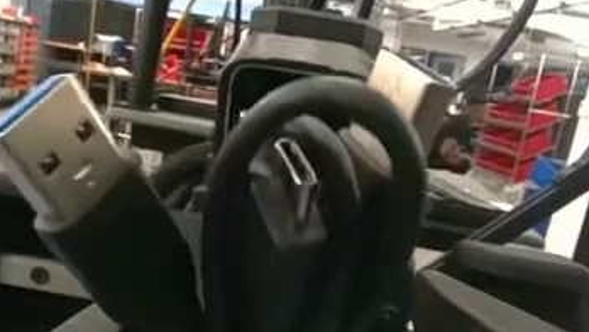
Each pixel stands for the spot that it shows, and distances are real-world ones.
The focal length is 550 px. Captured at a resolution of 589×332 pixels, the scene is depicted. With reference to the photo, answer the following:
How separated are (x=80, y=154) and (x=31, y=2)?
536.5 centimetres

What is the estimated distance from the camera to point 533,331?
80mm

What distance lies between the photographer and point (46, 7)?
15.405 feet

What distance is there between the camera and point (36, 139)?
7.1cm

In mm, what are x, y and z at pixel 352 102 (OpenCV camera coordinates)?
(8, -9, 83)

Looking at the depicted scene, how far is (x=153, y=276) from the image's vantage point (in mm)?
81

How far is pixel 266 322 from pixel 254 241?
0.015 metres

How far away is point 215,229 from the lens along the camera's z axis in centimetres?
8.4

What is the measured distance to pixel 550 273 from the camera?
0.170m

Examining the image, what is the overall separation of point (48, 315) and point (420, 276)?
0.124 metres

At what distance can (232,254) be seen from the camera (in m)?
0.085

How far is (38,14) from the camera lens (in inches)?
185.75

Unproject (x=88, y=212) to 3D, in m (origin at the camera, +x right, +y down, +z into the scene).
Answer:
(-0.029, 0.007, 0.075)

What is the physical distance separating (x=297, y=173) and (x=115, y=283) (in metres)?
0.032

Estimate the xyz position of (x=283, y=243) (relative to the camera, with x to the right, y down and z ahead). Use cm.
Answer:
(-0.2, 1.2, 8.5)

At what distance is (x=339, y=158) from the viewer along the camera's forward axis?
83 mm

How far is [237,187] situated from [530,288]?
12.4cm
